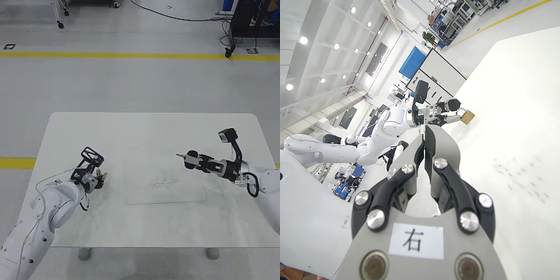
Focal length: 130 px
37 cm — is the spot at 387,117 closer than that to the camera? nope
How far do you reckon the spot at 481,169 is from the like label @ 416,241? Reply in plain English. A string stretched from the spot at 481,169 to the like label @ 416,241 would measure 28.9 cm.
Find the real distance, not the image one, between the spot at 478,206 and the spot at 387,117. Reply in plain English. In the real scene, the spot at 478,206 and the spot at 387,117 are separated by 46.7 cm, point to point.
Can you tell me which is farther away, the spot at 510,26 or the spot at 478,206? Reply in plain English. Of the spot at 510,26 and the spot at 478,206, the more distant from the viewpoint is the spot at 510,26.
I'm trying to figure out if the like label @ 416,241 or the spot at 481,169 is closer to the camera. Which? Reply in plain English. Of the like label @ 416,241 and the spot at 481,169, the shallower in depth is the like label @ 416,241.
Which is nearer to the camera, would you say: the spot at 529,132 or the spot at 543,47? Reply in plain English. Between the spot at 529,132 and the spot at 543,47, the one that comes first in depth is the spot at 529,132.
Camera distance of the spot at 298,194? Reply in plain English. The camera is separated from the spot at 298,194 by 33.9 cm.
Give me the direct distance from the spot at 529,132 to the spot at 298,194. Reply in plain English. The 3D distance between the spot at 529,132 and the spot at 298,194 comes to 60.1 cm.
